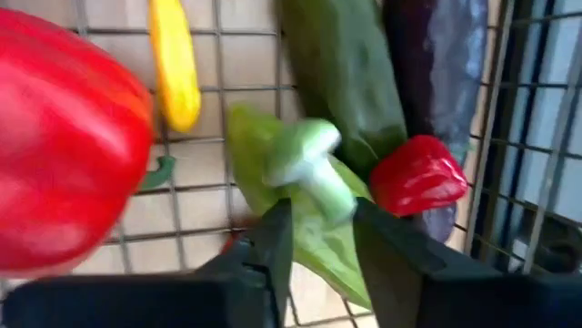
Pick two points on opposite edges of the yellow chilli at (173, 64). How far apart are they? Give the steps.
Real span ≈ 1.6 cm
Opposite edges: (156, 67), (194, 62)
Span in pixels = √((194 − 156)² + (67 − 62)²) = 38 px
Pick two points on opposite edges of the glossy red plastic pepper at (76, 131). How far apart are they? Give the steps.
Real span ≈ 7.2 cm
Opposite edges: (76, 36), (76, 263)
Span in pixels = 263 − 36 = 227 px
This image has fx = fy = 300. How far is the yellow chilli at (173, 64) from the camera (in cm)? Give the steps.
Depth = focal length × real span / span in pixels = 300 × 1.6 / 38 = 12.6 cm
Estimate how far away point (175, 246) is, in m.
0.163
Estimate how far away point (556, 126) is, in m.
0.175
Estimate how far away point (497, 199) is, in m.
0.181
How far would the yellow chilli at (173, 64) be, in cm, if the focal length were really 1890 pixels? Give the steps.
Depth = focal length × real span / span in pixels = 1890 × 1.6 / 38 = 79.6 cm
